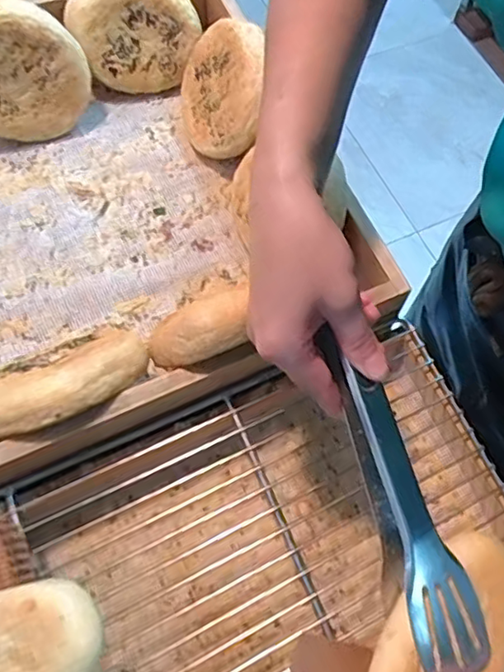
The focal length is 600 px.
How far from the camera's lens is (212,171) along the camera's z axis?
1.844 feet

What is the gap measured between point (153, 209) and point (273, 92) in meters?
0.239

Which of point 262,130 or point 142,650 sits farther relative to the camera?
point 142,650

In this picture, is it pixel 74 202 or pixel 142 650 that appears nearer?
pixel 142 650

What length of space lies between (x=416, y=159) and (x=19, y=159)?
1.261m

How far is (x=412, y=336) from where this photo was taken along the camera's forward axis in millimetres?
457

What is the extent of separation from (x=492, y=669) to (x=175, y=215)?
16.08 inches

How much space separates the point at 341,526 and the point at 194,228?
275 mm

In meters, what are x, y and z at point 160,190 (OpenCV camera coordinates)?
(-0.084, -0.137, 0.556)

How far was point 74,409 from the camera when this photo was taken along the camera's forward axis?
385 mm

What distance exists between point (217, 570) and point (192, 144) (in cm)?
36.1

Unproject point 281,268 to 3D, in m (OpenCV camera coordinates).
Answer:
(0.016, -0.037, 0.319)

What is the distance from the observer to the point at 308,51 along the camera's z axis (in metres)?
0.331

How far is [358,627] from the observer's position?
1.425ft

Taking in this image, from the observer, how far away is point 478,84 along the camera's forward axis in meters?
1.614

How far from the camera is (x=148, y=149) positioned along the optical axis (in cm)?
57.6

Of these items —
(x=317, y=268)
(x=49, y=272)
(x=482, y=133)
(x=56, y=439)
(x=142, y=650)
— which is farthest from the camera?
(x=482, y=133)

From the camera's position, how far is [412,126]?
5.256 ft

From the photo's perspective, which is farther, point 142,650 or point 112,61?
point 112,61

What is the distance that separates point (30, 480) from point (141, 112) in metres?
0.357

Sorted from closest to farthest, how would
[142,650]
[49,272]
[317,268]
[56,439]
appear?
[317,268] < [56,439] < [142,650] < [49,272]

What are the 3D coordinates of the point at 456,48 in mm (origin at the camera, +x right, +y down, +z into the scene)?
(597, -843, 1600)

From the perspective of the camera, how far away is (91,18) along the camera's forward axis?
0.526m
